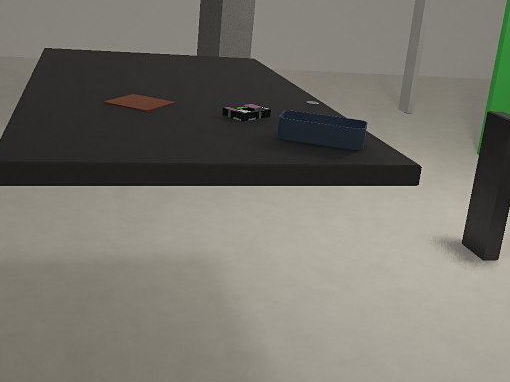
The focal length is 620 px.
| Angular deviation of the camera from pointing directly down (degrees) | 70 |
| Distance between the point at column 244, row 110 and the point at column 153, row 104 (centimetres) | 15.8 |
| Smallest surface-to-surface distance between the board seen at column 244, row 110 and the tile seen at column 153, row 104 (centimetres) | 10.0 |
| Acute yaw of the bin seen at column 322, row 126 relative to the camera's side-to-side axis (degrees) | 13 |
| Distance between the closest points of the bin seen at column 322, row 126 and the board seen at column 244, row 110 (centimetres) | 7.0 |
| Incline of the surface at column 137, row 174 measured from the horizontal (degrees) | 90 |
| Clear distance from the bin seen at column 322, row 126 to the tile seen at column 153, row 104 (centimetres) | 21.7 |
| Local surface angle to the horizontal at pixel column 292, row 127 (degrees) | 90 |
